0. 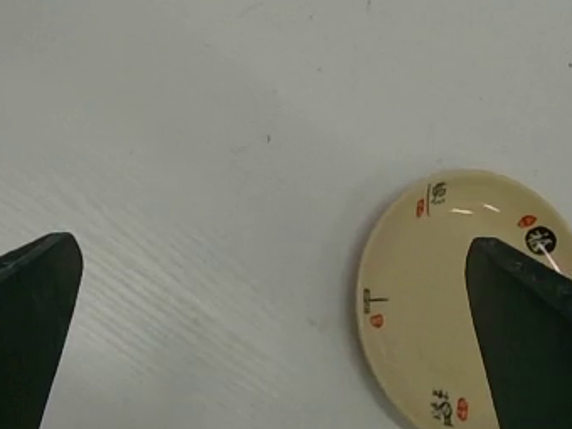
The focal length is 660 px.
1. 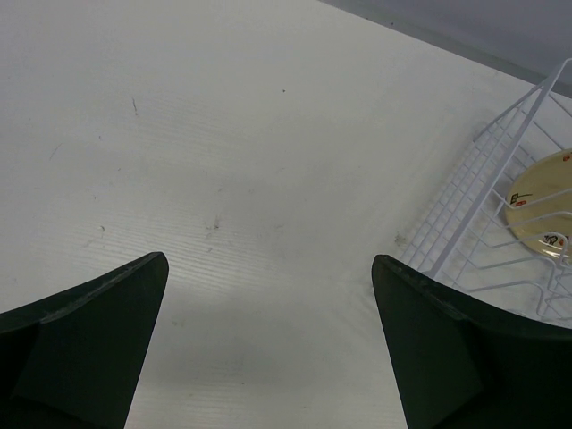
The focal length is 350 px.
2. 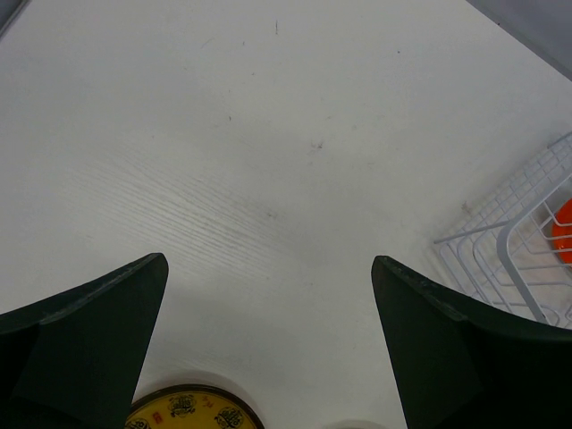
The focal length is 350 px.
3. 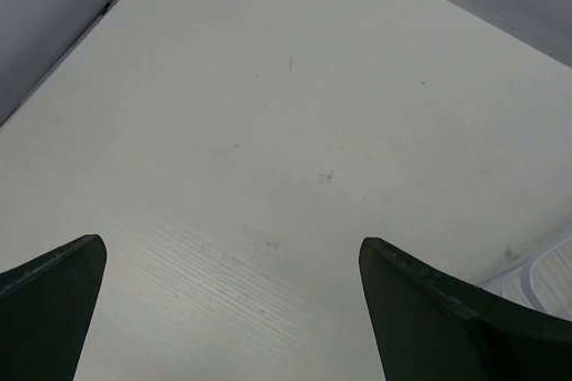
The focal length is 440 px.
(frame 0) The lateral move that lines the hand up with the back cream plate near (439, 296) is 8.4 cm to the right.
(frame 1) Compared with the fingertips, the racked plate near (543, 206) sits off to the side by 28.3 cm to the right.
